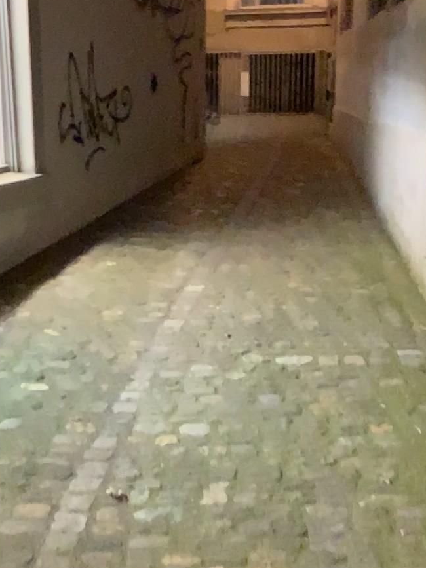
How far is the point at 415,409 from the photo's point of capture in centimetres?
326

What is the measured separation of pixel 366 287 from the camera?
4.59 metres

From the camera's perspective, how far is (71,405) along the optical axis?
335cm

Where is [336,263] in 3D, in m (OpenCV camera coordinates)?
(0.58, -0.10, 5.00)

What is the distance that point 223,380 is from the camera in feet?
11.6

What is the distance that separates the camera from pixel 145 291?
179 inches

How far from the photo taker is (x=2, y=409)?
331 cm

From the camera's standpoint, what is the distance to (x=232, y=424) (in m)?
3.19

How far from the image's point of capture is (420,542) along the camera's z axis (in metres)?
2.48

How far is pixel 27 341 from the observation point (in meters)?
3.94
